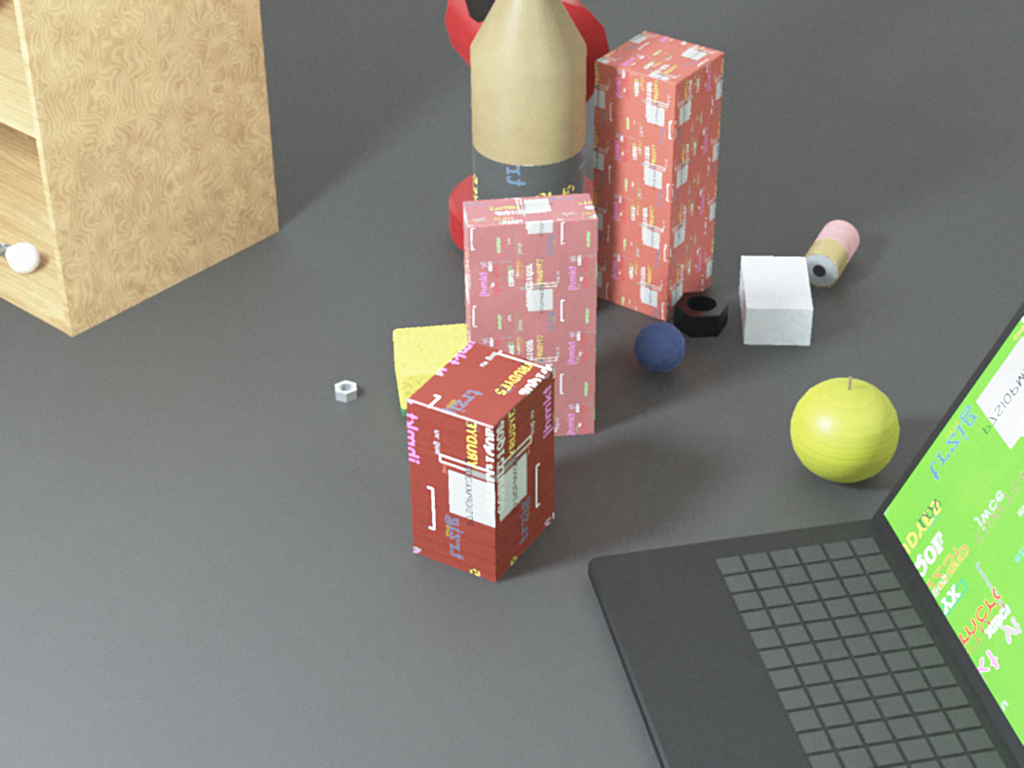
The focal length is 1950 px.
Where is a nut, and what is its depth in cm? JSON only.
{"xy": [346, 391], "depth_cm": 149.5}
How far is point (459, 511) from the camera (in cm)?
129.9
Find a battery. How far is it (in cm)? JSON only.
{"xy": [831, 253], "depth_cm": 161.7}
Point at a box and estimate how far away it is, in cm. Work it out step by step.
Pixel: (482, 459)
Edges: (480, 344), (480, 576)
Apparent size = 576 − 344 = 232 px
Real size ≈ 15.7 cm
Distance = focal length × real size ÷ apparent size = 1950 × 15.7 ÷ 232 = 132.0 cm
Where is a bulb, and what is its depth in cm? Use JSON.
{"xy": [20, 256], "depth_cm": 163.5}
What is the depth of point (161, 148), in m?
1.578
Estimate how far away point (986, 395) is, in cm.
128.2
